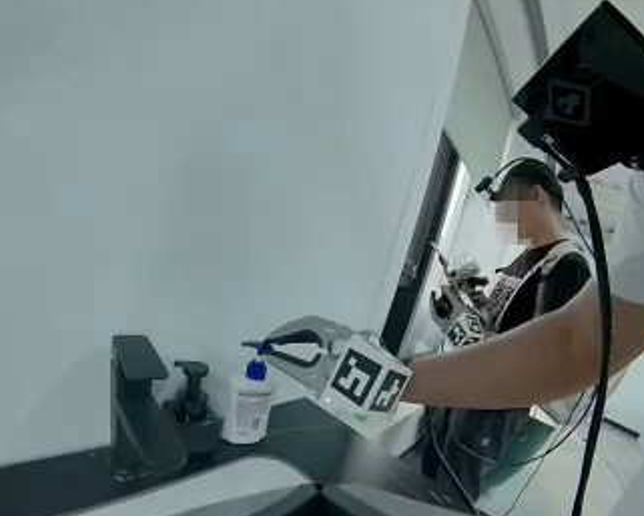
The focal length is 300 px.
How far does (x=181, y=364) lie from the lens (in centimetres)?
36.4

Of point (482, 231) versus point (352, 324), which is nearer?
point (352, 324)

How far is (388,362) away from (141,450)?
0.872ft

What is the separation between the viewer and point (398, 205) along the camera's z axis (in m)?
0.758

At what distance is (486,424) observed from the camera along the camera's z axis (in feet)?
2.369

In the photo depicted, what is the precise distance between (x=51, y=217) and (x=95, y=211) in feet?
0.158

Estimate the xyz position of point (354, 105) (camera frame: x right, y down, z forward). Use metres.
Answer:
(0.058, -0.287, 0.566)

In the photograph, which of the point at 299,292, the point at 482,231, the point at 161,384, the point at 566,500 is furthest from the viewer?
the point at 482,231

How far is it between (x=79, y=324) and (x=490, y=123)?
2.154 metres

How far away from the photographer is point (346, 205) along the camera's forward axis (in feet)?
1.995

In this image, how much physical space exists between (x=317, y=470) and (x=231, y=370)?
0.723 feet

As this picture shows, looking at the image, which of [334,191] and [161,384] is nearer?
[161,384]

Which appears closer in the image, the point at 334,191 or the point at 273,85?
the point at 273,85

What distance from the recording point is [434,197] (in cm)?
153.4

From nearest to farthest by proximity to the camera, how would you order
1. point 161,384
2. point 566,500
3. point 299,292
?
point 161,384 < point 299,292 < point 566,500

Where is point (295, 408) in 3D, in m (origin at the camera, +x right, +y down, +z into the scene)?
(-0.055, 0.307, 0.567)

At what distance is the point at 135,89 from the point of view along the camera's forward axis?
12.13 inches

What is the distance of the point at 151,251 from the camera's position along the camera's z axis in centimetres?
35.5

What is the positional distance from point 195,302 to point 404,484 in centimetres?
45.0

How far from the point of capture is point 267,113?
0.441m

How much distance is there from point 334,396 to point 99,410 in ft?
1.031

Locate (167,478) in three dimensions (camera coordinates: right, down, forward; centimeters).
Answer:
(-20.6, 27.5, 29.6)

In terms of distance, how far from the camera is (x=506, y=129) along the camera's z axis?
202.4 centimetres
